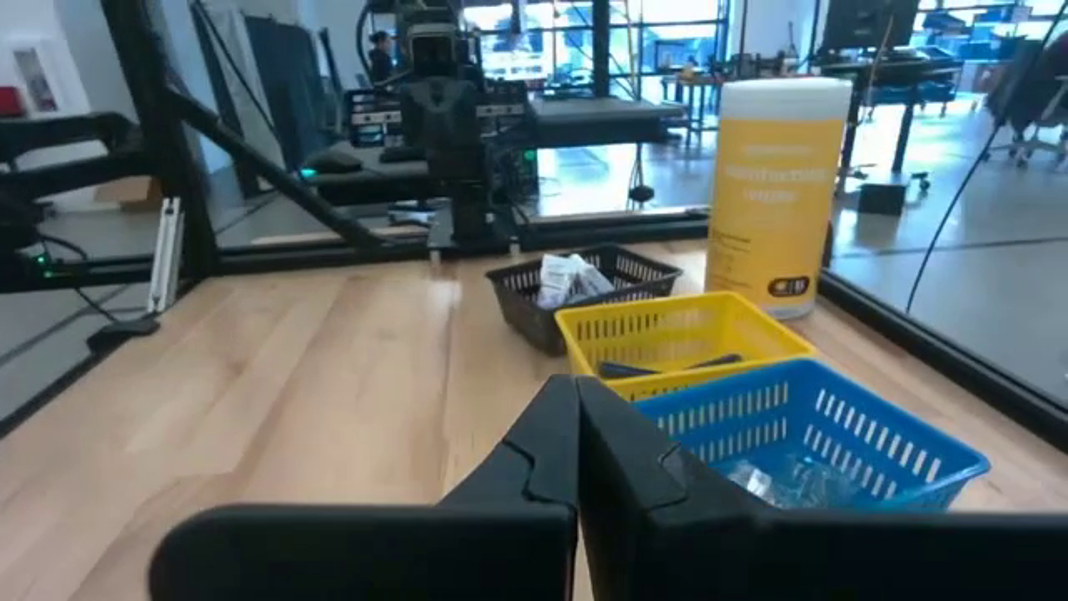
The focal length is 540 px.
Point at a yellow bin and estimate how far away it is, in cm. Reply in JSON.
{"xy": [661, 334], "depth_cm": 44.2}
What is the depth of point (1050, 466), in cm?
32.5
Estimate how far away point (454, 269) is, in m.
0.696
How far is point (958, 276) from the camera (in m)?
2.599
